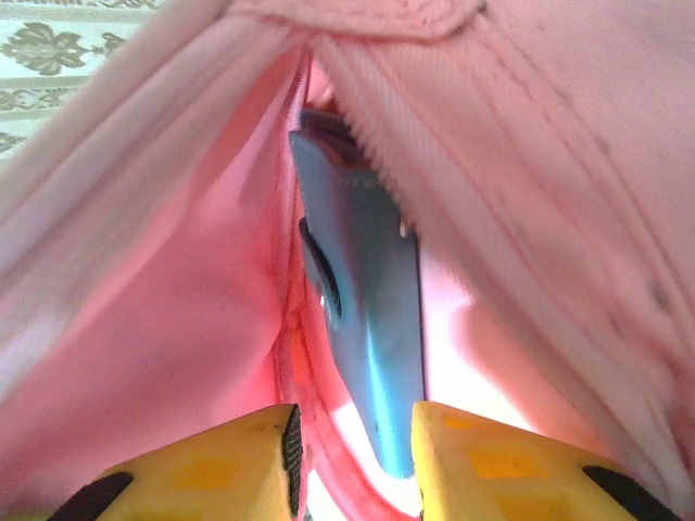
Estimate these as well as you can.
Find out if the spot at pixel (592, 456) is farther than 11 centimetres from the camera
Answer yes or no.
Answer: No
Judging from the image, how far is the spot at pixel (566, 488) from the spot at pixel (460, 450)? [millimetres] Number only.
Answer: 16
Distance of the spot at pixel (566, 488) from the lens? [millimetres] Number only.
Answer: 58
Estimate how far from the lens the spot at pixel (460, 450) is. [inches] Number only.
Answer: 2.7
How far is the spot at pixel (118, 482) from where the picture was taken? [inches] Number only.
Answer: 2.4
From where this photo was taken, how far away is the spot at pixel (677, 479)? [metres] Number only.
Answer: 0.060
